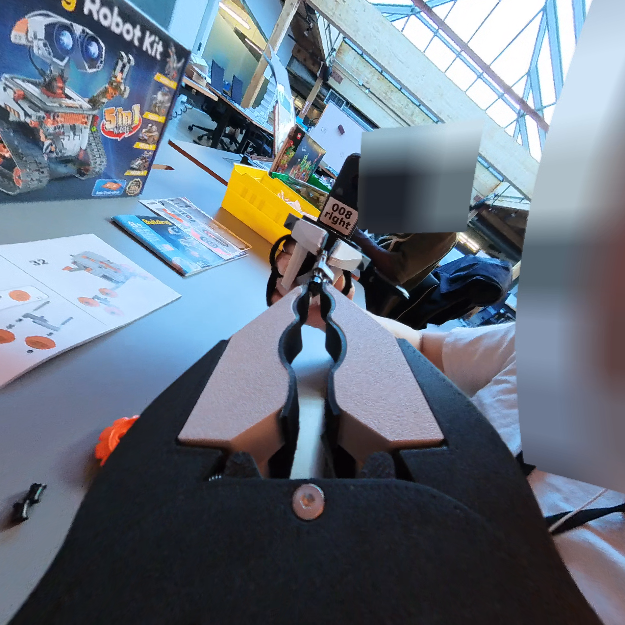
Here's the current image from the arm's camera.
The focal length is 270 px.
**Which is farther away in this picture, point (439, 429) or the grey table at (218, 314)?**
the grey table at (218, 314)

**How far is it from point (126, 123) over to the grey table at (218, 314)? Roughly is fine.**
27 centimeters

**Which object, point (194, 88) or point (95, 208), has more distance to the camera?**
point (194, 88)

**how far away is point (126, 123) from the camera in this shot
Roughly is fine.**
35 centimeters

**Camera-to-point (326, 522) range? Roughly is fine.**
5 centimeters

